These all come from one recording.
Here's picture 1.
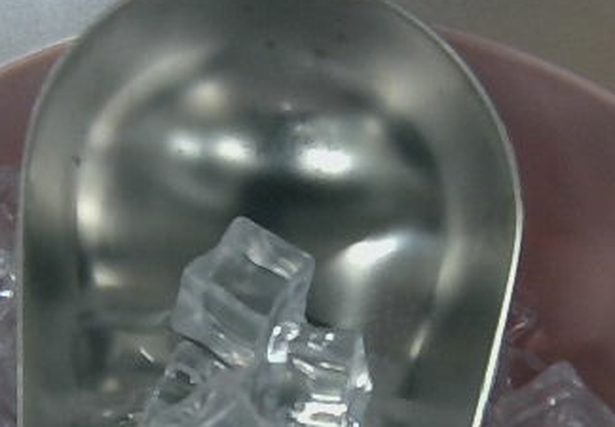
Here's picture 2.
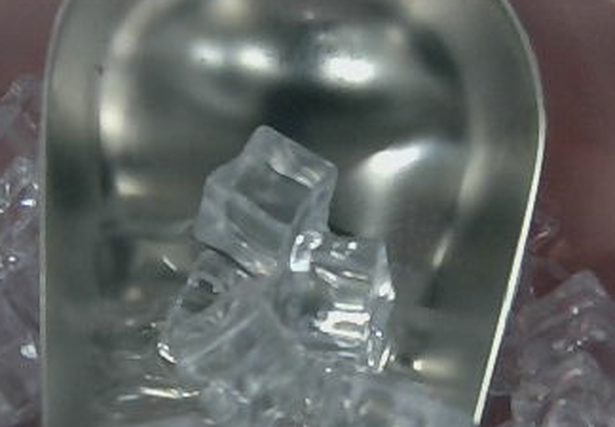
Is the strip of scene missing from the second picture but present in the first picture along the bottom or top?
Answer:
top
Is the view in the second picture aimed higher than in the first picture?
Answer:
no
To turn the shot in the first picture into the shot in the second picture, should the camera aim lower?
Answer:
yes
